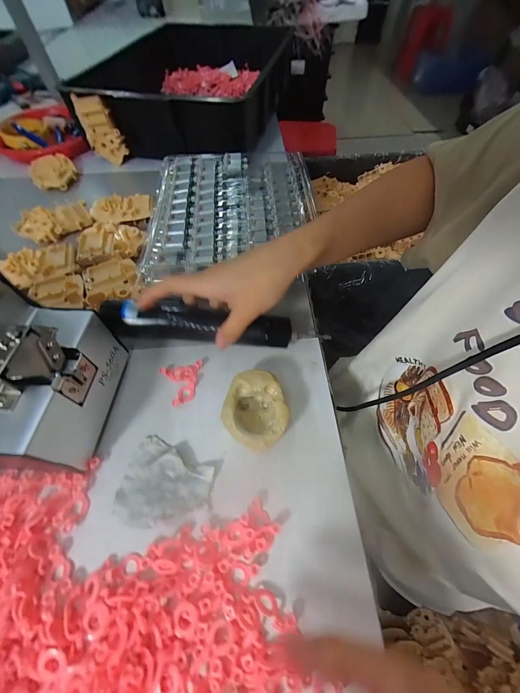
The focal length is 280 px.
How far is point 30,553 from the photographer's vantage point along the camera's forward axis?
0.675 feet

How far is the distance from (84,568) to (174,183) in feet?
1.415

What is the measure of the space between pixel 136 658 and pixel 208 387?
0.195m

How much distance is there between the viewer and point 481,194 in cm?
21.1

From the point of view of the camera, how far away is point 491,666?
0.604 m

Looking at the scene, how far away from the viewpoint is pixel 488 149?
21.4cm

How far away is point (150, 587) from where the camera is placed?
0.199m

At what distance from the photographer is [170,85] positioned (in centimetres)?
74.9

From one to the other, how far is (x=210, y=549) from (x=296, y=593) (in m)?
0.070

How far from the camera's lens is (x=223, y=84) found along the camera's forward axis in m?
0.718

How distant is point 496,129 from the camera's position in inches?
8.39

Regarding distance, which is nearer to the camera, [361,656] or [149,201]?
[361,656]

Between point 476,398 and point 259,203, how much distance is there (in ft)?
1.087

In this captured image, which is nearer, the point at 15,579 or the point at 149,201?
the point at 15,579

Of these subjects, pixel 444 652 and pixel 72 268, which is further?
pixel 444 652

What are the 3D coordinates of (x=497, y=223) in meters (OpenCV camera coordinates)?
(0.159, -0.082, 0.185)

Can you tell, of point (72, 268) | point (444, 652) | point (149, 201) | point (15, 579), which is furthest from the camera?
point (444, 652)

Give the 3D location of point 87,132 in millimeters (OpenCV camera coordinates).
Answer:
(-323, -400, 517)

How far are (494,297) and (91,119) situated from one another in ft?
2.185

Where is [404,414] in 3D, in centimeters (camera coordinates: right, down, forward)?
(15.9, 7.5, 30.5)

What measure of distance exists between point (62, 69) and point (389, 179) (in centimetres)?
199.2

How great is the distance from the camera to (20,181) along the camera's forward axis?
52.7 cm

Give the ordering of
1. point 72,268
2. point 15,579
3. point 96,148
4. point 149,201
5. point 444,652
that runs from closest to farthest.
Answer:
1. point 15,579
2. point 72,268
3. point 149,201
4. point 96,148
5. point 444,652
